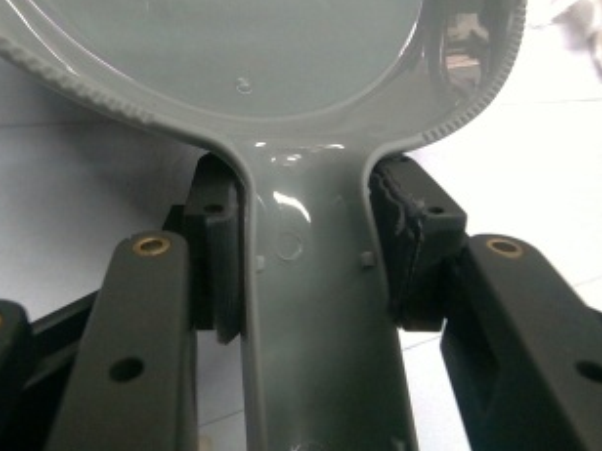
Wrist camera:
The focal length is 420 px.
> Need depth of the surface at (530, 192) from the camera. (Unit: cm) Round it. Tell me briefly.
In this image, the depth of the surface at (530, 192) is roughly 20cm.
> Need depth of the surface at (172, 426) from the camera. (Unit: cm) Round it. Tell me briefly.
In this image, the depth of the surface at (172, 426) is roughly 4cm.
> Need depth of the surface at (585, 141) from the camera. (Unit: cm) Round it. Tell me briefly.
In this image, the depth of the surface at (585, 141) is roughly 23cm.
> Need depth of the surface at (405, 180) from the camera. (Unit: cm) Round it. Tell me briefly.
In this image, the depth of the surface at (405, 180) is roughly 9cm.
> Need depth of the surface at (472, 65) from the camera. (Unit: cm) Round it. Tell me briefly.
In this image, the depth of the surface at (472, 65) is roughly 13cm.
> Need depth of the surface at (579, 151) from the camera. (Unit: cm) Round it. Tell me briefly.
In this image, the depth of the surface at (579, 151) is roughly 23cm.
